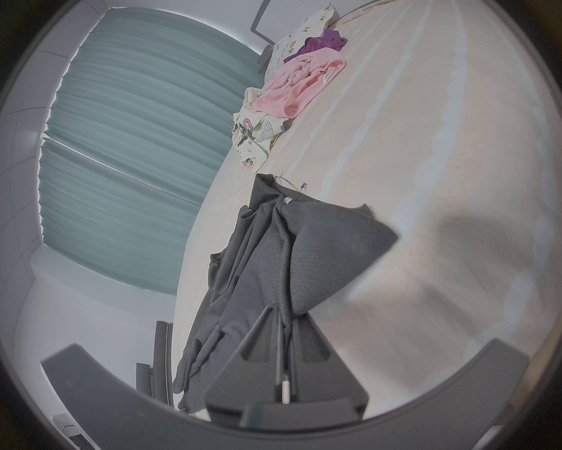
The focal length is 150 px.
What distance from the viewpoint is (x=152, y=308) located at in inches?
63.40

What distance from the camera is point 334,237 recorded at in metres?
0.09

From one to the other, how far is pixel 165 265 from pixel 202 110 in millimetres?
1967

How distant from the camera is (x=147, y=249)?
5.120 feet

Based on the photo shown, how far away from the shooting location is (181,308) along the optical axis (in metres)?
0.56

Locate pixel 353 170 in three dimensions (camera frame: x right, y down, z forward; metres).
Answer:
(0.060, -0.045, 0.114)

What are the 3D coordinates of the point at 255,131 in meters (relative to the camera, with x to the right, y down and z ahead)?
(-0.057, -0.210, 0.309)

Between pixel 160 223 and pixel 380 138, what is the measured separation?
2055 millimetres

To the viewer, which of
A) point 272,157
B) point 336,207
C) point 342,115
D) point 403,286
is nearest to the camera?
point 403,286

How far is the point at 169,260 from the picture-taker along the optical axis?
5.784 feet

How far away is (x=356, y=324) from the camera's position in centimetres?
7.2

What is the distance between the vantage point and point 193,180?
1428 mm

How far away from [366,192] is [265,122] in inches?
10.42

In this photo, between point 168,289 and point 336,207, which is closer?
point 336,207

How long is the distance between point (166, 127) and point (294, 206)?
5.591 feet

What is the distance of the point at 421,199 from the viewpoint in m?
0.07

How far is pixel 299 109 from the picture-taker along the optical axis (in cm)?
24.8

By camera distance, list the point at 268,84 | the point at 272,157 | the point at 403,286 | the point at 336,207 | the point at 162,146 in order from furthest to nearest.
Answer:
the point at 162,146 → the point at 268,84 → the point at 272,157 → the point at 336,207 → the point at 403,286

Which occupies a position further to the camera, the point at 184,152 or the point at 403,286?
the point at 184,152

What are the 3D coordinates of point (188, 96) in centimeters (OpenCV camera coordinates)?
(-86.1, -120.1, 101.3)

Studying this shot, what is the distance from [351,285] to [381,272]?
20mm

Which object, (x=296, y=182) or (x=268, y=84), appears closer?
(x=296, y=182)

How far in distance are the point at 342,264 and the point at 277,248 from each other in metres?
0.06
